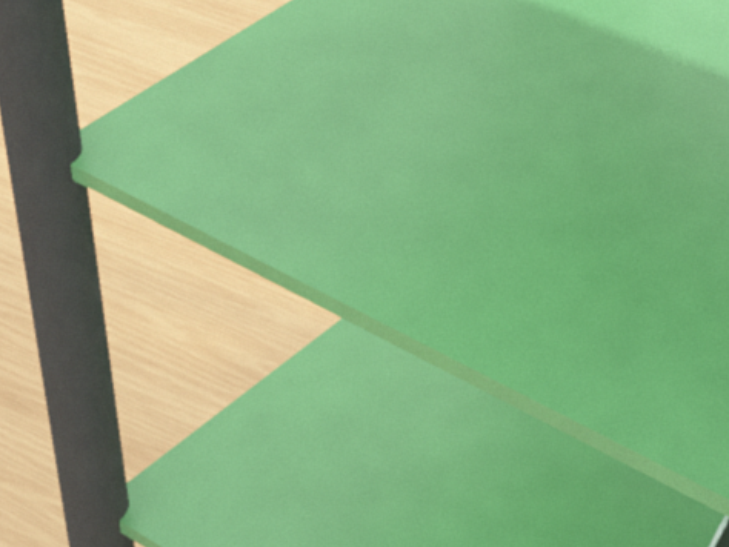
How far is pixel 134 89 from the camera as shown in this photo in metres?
1.081

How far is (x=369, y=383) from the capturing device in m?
0.685

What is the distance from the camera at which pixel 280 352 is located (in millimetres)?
912

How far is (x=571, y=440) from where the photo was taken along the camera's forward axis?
26.03 inches

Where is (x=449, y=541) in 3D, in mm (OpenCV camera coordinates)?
(26, 81, 627)

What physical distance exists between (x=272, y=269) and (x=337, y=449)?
0.153 m

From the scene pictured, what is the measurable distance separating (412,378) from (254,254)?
0.174m

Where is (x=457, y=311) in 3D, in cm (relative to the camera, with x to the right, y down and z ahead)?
(2.2, 0.9, 50.3)

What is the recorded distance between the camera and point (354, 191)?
54.3 cm

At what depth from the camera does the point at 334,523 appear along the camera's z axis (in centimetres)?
63.5

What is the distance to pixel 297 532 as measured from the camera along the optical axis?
0.632 m

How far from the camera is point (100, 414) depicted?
61.0cm

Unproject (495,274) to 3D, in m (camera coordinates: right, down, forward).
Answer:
(0.032, 0.000, 0.514)

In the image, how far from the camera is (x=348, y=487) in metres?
0.647
